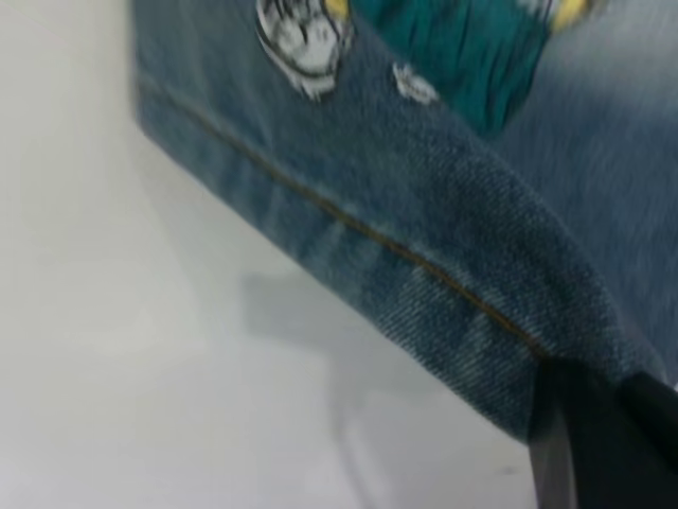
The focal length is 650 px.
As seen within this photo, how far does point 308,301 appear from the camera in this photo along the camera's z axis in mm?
240

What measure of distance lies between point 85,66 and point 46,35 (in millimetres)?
15

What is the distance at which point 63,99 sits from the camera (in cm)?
22.3

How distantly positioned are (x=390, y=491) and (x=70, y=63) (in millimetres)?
198

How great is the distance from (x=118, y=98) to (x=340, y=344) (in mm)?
117

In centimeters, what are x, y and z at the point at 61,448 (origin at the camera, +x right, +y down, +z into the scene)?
(-11.5, 7.5, 26.6)

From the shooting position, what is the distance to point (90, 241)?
0.782ft

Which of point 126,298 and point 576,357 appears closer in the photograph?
point 576,357

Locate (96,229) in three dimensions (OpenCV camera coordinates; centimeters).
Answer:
(-9.0, -1.2, 23.7)

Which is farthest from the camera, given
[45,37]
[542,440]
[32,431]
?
[32,431]

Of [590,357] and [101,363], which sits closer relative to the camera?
[590,357]

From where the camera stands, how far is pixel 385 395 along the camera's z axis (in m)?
0.251

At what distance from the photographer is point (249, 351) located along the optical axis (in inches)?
9.77

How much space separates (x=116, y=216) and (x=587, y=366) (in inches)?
6.91

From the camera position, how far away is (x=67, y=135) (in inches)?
8.92

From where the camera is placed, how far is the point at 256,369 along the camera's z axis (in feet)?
0.820

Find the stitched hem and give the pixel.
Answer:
(403, 256)

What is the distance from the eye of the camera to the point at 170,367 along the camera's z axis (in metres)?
0.253
